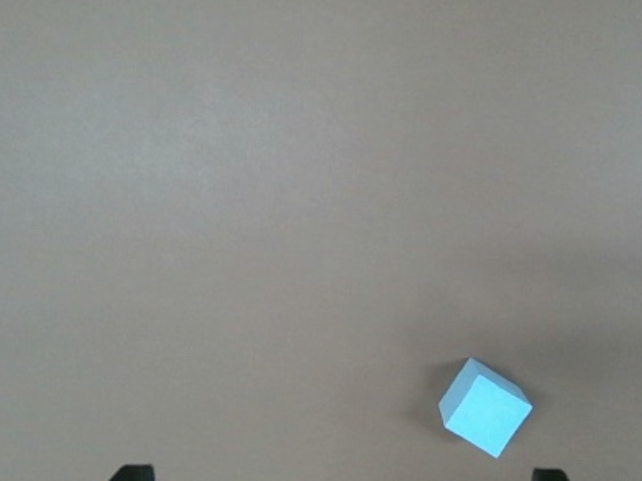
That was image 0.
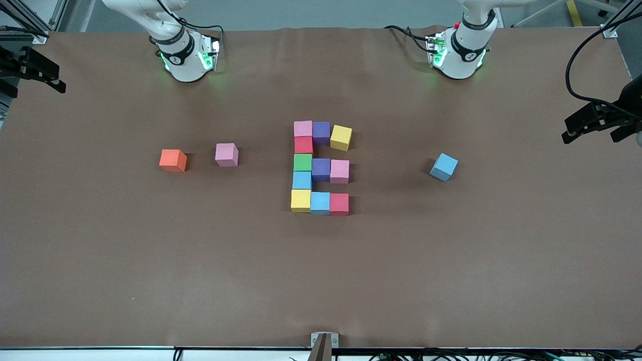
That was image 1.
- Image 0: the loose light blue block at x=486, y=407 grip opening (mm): 75
